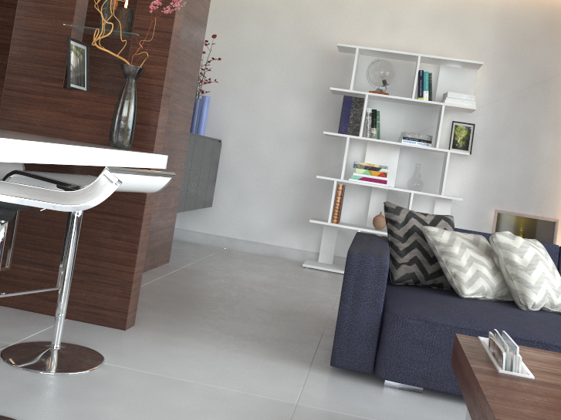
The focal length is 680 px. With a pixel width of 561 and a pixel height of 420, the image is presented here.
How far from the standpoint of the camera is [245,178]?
19.2ft

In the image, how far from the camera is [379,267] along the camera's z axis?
2.73 metres

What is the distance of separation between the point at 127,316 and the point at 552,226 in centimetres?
382

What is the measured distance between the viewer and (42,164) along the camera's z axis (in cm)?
296

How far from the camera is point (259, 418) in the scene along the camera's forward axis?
7.25 feet

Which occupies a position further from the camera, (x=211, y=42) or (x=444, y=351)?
(x=211, y=42)

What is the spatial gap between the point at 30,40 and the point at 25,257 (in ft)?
3.12

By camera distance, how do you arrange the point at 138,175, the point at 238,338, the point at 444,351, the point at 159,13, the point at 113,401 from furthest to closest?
the point at 238,338
the point at 159,13
the point at 444,351
the point at 138,175
the point at 113,401

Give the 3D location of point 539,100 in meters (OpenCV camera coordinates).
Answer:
(2.10, -0.89, 5.46)

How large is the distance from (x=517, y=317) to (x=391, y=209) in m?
0.80

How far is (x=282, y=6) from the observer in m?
5.73

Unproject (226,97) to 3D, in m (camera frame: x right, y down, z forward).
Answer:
(-0.47, -0.97, 5.84)

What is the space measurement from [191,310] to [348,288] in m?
1.05

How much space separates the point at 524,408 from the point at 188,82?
11.1ft

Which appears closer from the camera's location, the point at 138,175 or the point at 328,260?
the point at 138,175

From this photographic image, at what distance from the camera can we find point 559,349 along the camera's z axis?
259cm

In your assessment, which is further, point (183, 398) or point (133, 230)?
point (133, 230)

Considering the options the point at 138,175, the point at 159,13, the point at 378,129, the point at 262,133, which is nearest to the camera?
the point at 138,175

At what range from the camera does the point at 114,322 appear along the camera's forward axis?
9.65 ft

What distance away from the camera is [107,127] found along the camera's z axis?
9.54 feet

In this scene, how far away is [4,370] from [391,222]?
1.88 m

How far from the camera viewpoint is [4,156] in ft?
5.59

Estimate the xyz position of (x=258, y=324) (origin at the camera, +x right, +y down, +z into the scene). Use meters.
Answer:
(-0.11, 0.56, 3.41)
